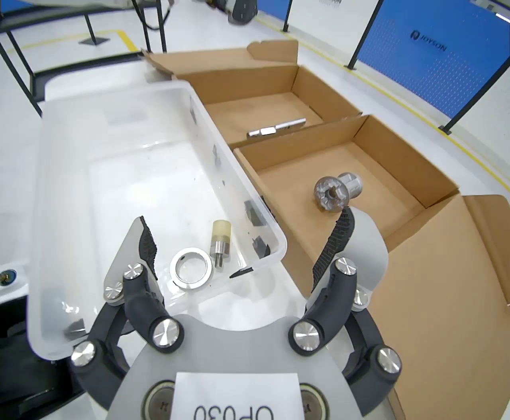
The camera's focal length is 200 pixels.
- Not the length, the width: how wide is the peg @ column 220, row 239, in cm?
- 2.4 cm.
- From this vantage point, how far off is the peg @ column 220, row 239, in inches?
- 9.8 in.
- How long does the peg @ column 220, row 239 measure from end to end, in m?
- 0.062 m.
